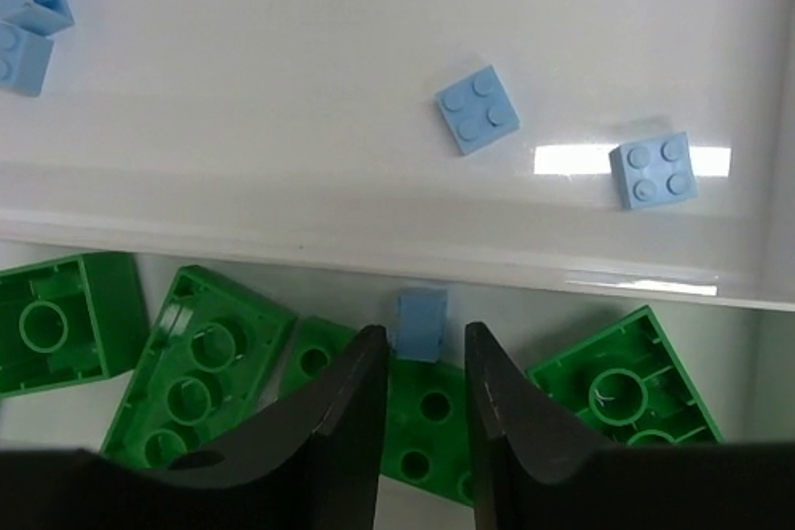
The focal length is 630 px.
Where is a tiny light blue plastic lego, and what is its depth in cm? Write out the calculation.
Location: (478, 110)
Edges: (462, 79), (492, 141)
Size in the image = √((492 − 462)² + (141 − 79)²) = 69 px
Physical size ≈ 1.7 cm
Distance = focal length × physical size ÷ size in the image = 630 × 1.7 ÷ 69 = 15.5 cm
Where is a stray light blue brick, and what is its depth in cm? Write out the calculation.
Location: (420, 305)
Edges: (417, 359), (423, 289)
Size in the image = √((423 − 417)² + (359 − 289)²) = 70 px
Physical size ≈ 1.7 cm
Distance = focal length × physical size ÷ size in the image = 630 × 1.7 ÷ 70 = 15.3 cm
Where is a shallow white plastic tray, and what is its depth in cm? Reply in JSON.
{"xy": [268, 35], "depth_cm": 16.8}
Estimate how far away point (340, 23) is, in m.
0.17
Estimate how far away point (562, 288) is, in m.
0.15
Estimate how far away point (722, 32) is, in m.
0.16
